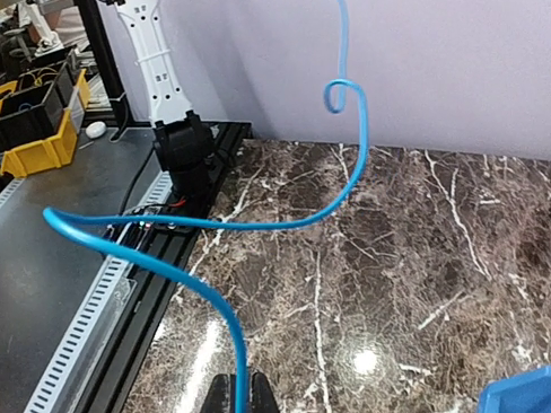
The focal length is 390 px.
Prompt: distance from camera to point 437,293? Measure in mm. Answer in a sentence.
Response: The distance from the camera to point 437,293 is 467 millimetres.

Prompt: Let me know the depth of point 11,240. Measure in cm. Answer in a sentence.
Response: The distance between the lens and point 11,240 is 58.5 centimetres.

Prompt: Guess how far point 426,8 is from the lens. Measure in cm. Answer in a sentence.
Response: In this image, the depth of point 426,8 is roughly 55.2 centimetres.

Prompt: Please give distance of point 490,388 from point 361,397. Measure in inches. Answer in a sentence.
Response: The estimated distance from point 361,397 to point 490,388 is 5.5 inches.

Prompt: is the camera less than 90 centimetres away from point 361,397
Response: yes

